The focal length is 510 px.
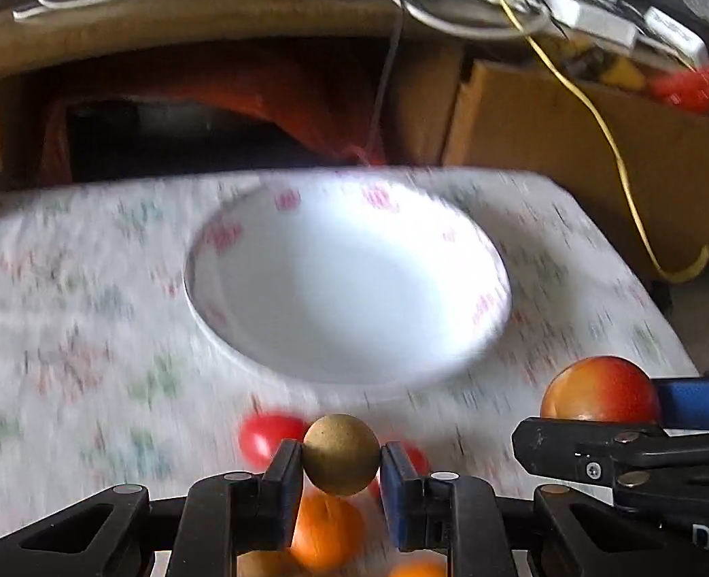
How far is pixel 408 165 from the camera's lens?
21.24 inches

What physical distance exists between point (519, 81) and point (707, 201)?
33.4 centimetres

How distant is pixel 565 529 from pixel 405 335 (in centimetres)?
20.3

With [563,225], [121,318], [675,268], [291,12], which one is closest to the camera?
[121,318]

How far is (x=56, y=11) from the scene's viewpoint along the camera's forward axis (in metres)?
0.323

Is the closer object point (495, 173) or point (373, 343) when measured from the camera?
point (373, 343)

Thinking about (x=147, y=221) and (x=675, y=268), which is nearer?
(x=147, y=221)

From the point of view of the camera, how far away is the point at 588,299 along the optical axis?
1.043 feet

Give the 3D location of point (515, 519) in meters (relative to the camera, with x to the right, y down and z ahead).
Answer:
(0.032, 0.045, 0.089)

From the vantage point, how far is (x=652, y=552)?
0.062m

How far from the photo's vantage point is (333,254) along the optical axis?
0.317m

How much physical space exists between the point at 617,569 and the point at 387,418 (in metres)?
0.184

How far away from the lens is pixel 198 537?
2.90 inches

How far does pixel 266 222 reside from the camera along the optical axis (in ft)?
1.039

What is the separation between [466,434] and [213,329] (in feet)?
0.435

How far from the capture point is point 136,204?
35.2 cm

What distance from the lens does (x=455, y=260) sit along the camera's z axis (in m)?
0.309

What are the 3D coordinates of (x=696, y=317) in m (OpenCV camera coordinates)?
(0.606, 0.037, 0.754)

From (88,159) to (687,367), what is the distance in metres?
0.499

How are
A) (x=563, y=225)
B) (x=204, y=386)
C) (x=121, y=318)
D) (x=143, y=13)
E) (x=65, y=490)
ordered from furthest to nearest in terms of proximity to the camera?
1. (x=563, y=225)
2. (x=143, y=13)
3. (x=121, y=318)
4. (x=204, y=386)
5. (x=65, y=490)

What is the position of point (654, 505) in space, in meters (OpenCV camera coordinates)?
(0.069, 0.048, 0.093)

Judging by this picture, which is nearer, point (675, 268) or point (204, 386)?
point (204, 386)

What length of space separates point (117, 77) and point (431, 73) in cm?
29.8
